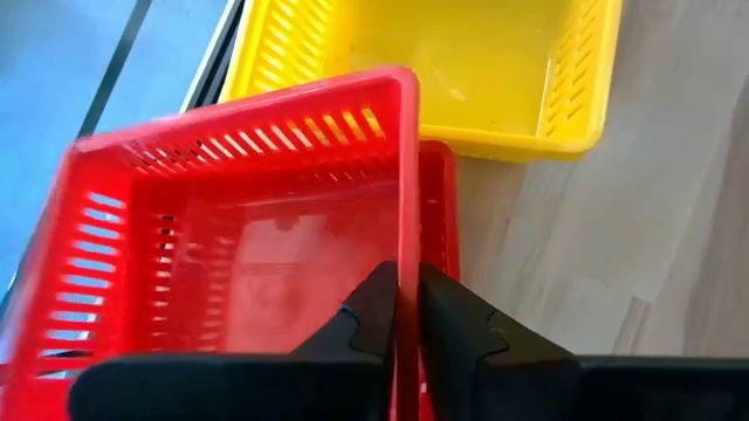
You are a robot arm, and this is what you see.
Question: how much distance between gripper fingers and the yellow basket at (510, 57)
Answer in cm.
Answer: Approximately 19.3 centimetres.

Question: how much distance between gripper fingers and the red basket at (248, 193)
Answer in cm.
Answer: Approximately 10.4 centimetres.

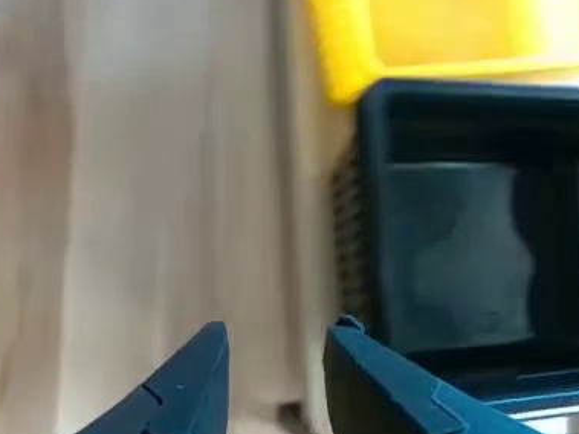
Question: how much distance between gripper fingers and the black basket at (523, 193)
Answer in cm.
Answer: Approximately 26.5 centimetres.

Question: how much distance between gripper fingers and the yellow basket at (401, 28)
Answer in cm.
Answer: Approximately 24.9 centimetres.

